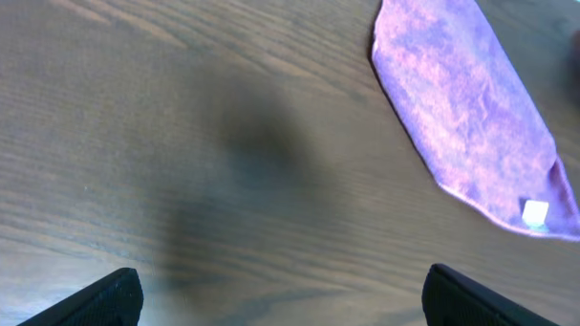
The left/right gap between the gripper fingers and the purple cloth seen at (468, 114) measures nine inches to the right.
The remaining forward travel before the fingers are even with the purple cloth seen at (468, 114) is eleven inches.
